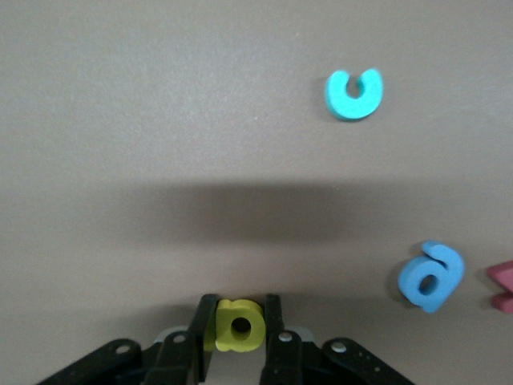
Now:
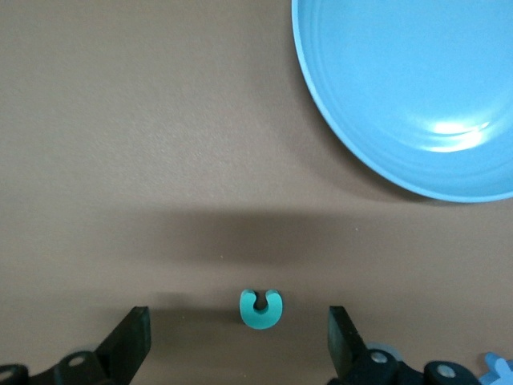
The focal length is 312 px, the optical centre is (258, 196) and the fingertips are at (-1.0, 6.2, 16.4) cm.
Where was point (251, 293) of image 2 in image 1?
[342, 70]
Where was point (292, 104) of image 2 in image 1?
out of view
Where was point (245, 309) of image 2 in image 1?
[336, 92]
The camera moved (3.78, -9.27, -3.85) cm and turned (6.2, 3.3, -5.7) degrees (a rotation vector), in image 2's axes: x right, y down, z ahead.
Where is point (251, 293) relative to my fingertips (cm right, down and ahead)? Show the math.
Same point in image 1: (342, 70)
Lens distortion: small
Corrected for the turn = (342, 70) rotated by (-6.2, -3.3, 5.7) degrees = (330, 117)
Disparity in y = 117 − 293 = -176 px
Pixels from centre = 117 − 196 = -79 px
Depth = (focal length × move down − pixels from centre × move ahead) ÷ disparity = (312 × (-9.27) − (-79) × (-3.85)) ÷ (-176) = (-2892.24 − 304.15) ÷ (-176) = -3196.39 ÷ (-176) = 18.2 cm
Right of the camera = (x − centre x) × depth ÷ focal length = (251 − 258) × 18.2 ÷ 312 = -0.4 cm
Down from the camera = (y − centre y) × depth ÷ focal length = (293 − 196) × 18.2 ÷ 312 = 5.7 cm
Offset = (right, down, depth) − fingertips = (-0.4, 5.7, 18.2) − (-1.0, 6.2, 16.4) = (0.6, -0.5, 1.8) cm
Is that point where the fingertips would close? no
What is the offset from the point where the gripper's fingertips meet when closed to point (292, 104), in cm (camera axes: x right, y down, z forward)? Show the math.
Same point in image 1: out of view, so can't triangulate
Estimated depth ≈ 18.6 cm
Right of the camera = (x − centre x) × depth ÷ focal length = (292 − 258) × 18.6 ÷ 312 = 2.0 cm
Down from the camera = (y − centre y) × depth ÷ focal length = (104 − 196) × 18.6 ÷ 312 = -5.5 cm
Offset = (right, down, depth) − fingertips = (2.0, -5.5, 18.6) − (-1.0, 6.2, 16.4) = (3.0, -11.7, 2.2) cm
Is that point where the fingertips would close? no
